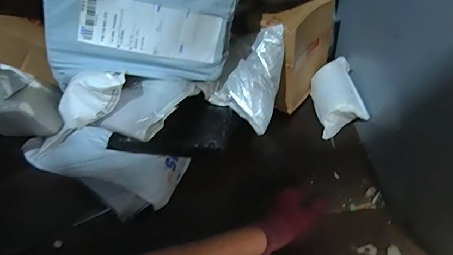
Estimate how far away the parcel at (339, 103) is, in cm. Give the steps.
Edges: (322, 67), (345, 125)
Actual size ≈ 13.3 cm
Size in the image = √((345 − 322)² + (125 − 67)²) = 62 px
Focal length ≈ 360 px
Depth = focal length × actual size / size in the image = 360 × 13.3 / 62 = 77.2 cm
